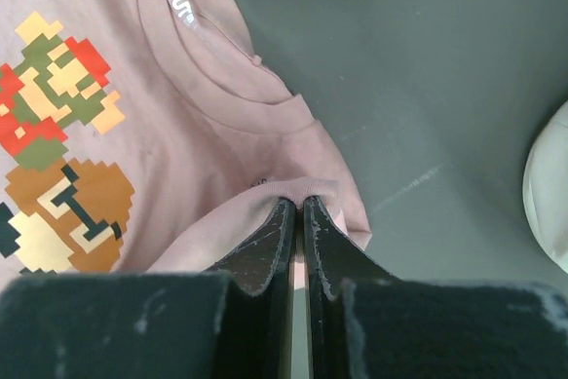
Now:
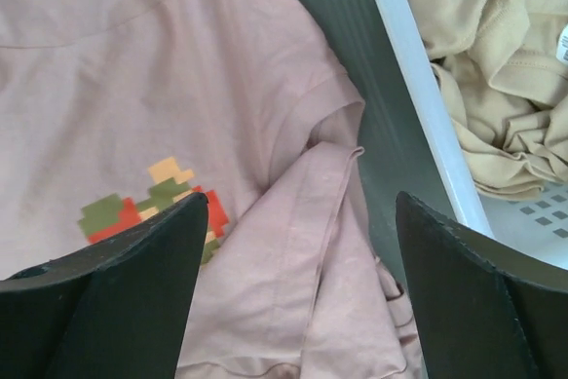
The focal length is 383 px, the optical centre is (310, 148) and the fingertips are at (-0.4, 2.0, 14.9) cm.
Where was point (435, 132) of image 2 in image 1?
out of view
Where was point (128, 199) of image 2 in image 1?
[4, 66]
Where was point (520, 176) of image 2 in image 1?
out of view
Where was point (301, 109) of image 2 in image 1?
out of view
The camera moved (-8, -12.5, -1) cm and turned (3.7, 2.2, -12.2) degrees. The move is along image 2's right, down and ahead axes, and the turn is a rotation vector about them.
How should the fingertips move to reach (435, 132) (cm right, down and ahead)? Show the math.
Match in image 1: out of view, so can't triangulate
Depth by eye ~ 18.0 cm
Right of the camera = (x - centre x) * depth / focal length = (435 - 310) * 18.0 / 383 = 5.9 cm
Down from the camera = (y - centre y) * depth / focal length = (132 - 148) * 18.0 / 383 = -0.8 cm
From the fingertips = (right, down, depth) - fingertips = (5.9, -0.8, 18.0) - (-0.4, 2.0, 14.9) = (6.3, -2.8, 3.1) cm
If I closed now, would that point be between the fingertips? no
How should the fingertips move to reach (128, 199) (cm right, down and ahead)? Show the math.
Match in image 1: (4, 66)
Lens distortion: small
Corrected for the turn = (4, 66) rotated by (-3.7, -2.2, 12.2) degrees = (7, 24)
Disparity in y = 24 - 199 = -175 px
Pixels from centre = 24 - 148 = -124 px
Depth = (focal length * move down - pixels from centre * move ahead) / disparity = (383 * (-12.5) - (-124) * (-1)) / (-175) = (-4787.5 - 124) / (-175) = -4911.5 / (-175) = 28.1 cm
Right of the camera ~ -13.5 cm
Down from the camera ~ 3.8 cm
From the fingertips = (right, down, depth) - fingertips = (-13.5, 3.8, 28.1) - (-0.4, 2.0, 14.9) = (-13.1, 1.8, 13.2) cm
If I closed now, would that point be between the fingertips? no
